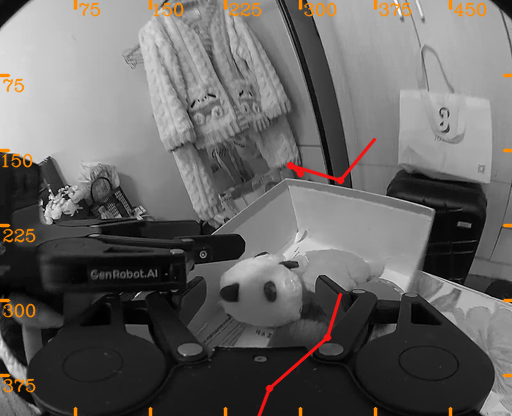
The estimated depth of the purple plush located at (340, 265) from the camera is 243 millimeters.
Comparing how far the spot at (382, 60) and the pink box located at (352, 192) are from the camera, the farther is the spot at (382, 60).
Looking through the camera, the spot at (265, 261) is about 231 millimeters away.
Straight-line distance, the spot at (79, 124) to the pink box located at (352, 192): 1371 millimeters.
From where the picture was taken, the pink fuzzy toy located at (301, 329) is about 196 millimeters away.
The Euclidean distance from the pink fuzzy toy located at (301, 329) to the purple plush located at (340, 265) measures 84 millimeters.
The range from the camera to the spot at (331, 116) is 1014 millimeters.
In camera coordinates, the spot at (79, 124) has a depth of 924 millimeters.
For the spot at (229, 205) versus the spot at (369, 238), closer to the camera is the spot at (369, 238).
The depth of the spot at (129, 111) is 1093 millimeters.
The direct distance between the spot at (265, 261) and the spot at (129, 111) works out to 1332 millimeters.
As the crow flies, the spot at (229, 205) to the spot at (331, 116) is 687 millimeters.
